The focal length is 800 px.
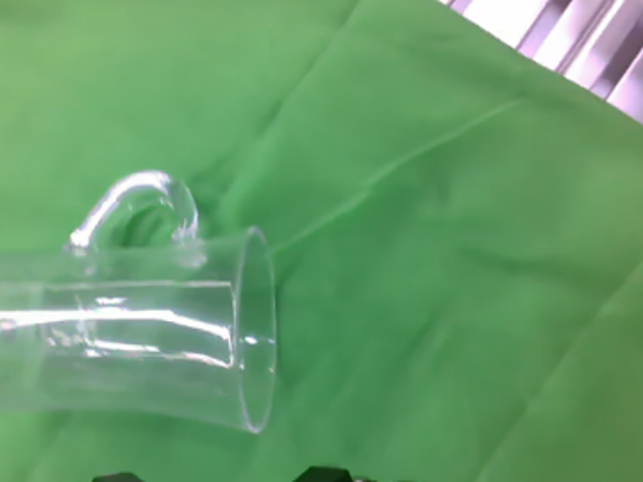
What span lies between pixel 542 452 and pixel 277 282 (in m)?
0.15

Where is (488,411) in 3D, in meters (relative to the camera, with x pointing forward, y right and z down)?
(0.395, 0.079, 0.082)

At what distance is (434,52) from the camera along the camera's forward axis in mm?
405

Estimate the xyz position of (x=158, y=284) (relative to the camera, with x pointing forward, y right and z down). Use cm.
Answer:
(33.3, -6.8, 1.8)

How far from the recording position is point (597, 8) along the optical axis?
1.341 ft

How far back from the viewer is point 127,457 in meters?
0.40

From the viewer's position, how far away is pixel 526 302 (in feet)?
1.30

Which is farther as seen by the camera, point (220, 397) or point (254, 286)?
point (254, 286)

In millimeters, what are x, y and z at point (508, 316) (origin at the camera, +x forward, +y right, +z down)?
(398, 89, 36)

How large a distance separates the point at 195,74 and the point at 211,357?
16.0 centimetres

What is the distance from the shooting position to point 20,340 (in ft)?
1.10

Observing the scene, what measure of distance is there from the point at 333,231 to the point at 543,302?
0.10 m

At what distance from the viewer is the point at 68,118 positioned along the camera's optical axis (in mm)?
410

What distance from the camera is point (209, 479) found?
398 mm

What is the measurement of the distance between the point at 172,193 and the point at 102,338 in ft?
0.32

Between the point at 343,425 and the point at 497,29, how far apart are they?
0.682 feet

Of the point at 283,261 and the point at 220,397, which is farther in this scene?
the point at 283,261

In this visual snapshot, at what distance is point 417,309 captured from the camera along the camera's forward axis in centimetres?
40.0

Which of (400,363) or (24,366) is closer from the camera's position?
(24,366)

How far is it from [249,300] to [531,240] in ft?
0.46

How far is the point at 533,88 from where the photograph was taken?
403 mm
